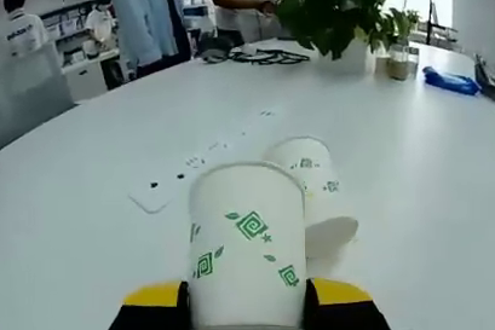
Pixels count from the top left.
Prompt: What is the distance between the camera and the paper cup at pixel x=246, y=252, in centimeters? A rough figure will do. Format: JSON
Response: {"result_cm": 10}

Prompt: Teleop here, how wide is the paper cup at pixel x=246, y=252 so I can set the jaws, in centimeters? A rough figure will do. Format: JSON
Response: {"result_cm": 5}

